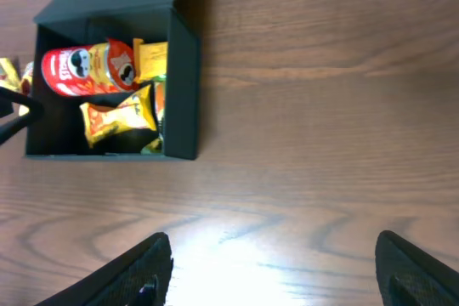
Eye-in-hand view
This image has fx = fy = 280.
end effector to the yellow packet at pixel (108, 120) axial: 281 millimetres
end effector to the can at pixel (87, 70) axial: 289 millimetres
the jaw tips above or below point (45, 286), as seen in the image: above
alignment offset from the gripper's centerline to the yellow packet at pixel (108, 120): 220 millimetres to the left, 44 millimetres down
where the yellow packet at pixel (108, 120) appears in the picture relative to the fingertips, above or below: above
